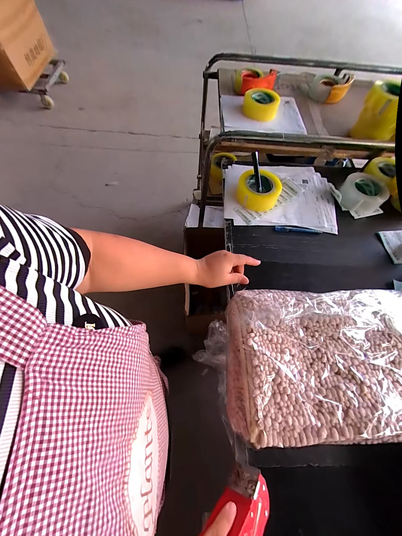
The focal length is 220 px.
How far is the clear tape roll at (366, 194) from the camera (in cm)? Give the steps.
Endpoints: (338, 193), (389, 193)
True span ~ 15.4 cm
Span in pixels = 389 - 338 = 51 px
Distance from the camera = focal length * true span / span in pixels = 220 * 15.4 / 51 = 66.4 cm
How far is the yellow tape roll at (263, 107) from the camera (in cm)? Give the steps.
Endpoints: (242, 105), (279, 105)
True span ~ 13.4 cm
Span in pixels = 279 - 242 = 37 px
Distance from the camera = focal length * true span / span in pixels = 220 * 13.4 / 37 = 79.7 cm
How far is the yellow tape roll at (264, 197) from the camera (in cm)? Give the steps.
Endpoints: (236, 190), (282, 190)
True span ~ 13.5 cm
Span in pixels = 282 - 236 = 46 px
Distance from the camera = focal length * true span / span in pixels = 220 * 13.5 / 46 = 64.6 cm
